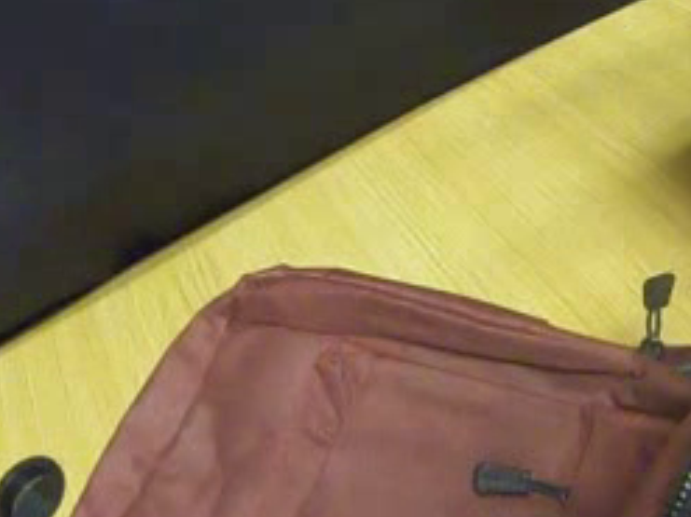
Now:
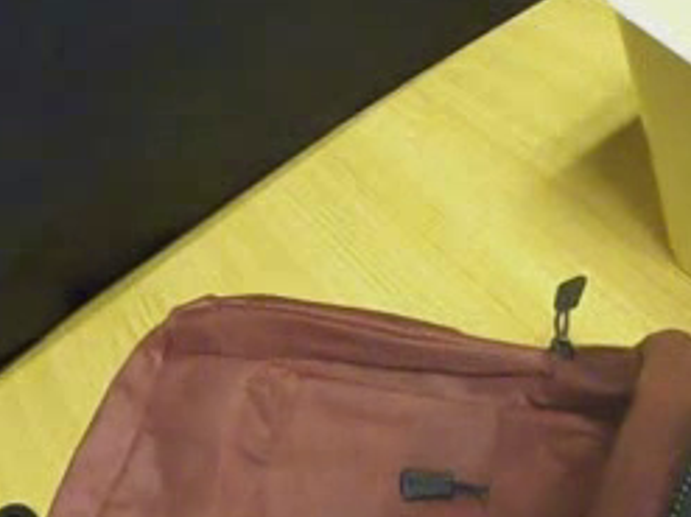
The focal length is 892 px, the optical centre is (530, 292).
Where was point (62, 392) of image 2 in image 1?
[107, 350]
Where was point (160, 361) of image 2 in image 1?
[224, 329]
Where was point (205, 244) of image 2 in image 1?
[267, 213]
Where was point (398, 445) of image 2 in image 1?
[474, 437]
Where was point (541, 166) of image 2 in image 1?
[620, 166]
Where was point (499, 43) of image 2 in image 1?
[589, 39]
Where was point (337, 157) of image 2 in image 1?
[414, 139]
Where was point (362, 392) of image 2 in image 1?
[421, 376]
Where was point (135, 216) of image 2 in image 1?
[203, 179]
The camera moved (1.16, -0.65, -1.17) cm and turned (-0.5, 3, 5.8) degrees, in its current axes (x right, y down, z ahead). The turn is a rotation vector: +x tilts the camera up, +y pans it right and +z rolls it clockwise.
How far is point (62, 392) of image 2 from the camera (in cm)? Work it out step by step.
In image 1: (107, 350)
Lens distortion: too large to triangulate
Depth by eye ≈ 50.3 cm
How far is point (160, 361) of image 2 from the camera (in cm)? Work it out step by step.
In image 1: (224, 329)
Lens distortion: too large to triangulate
Depth by eye ≈ 37.1 cm
